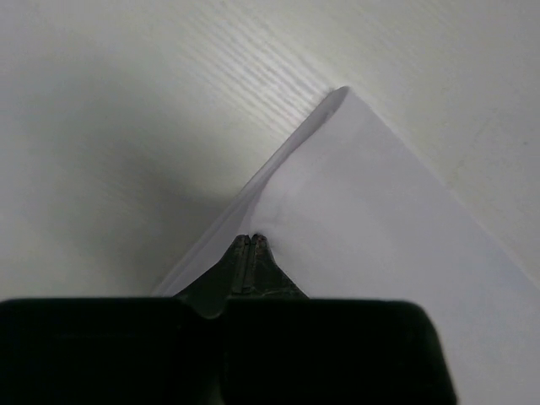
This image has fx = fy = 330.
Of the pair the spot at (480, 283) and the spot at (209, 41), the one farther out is the spot at (480, 283).
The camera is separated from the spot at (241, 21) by 6.8 inches.
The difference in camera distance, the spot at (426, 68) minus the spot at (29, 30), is 1.1 inches.
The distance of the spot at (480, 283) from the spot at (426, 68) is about 6.0 inches.
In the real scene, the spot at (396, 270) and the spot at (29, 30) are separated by 9.8 inches, point to point.
